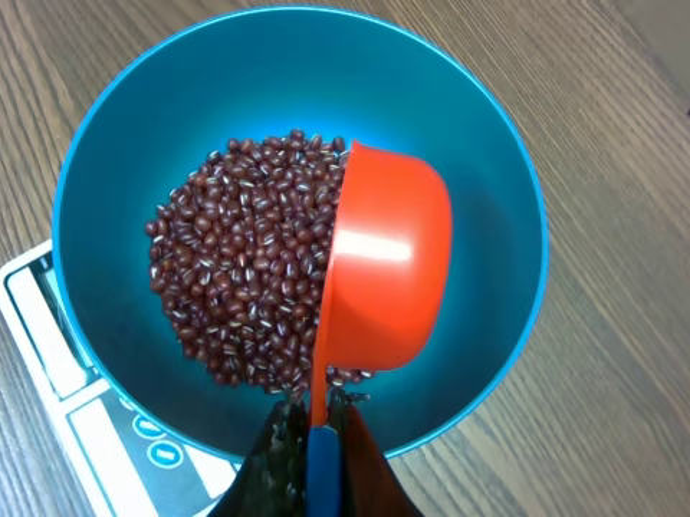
Q: How far is the bright blue round bowl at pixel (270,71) displaced sideways from the gripper fingers?
A: 1.0 inches left
Q: How should the TCP move, along its own three axes, to reach the white rectangular kitchen scale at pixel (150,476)?
A: 3.2 inches left, 4.1 inches down, 2.9 inches forward
Q: Forward gap along the gripper's axis between gripper tips and the orange plastic scoop?
A: 1.3 inches
Q: what sideways move puts the gripper in line with the orange plastic scoop?
A: 0.6 inches right
